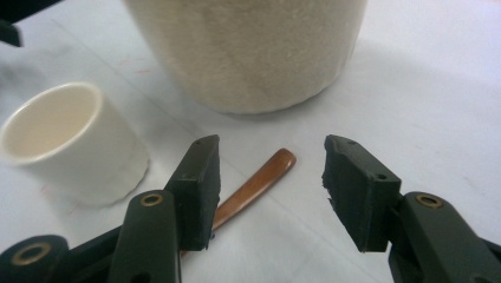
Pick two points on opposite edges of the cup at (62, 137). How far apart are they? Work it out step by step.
True size ≈ 8.5 cm
Edge pixels: (31, 100), (115, 200)
Size in the image = √((115 − 31)² + (200 − 100)²) = 131 px
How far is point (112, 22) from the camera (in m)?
0.36
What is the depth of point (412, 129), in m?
0.19
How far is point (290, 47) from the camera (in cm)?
14.9
